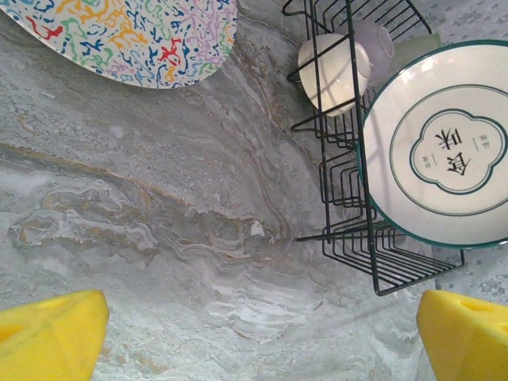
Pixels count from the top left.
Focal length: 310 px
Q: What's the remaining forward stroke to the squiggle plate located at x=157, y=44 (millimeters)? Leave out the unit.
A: 247
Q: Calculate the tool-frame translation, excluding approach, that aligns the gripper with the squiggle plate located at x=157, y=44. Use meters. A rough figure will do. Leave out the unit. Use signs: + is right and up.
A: [-0.10, 0.07]
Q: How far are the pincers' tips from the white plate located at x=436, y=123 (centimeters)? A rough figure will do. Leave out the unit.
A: 33
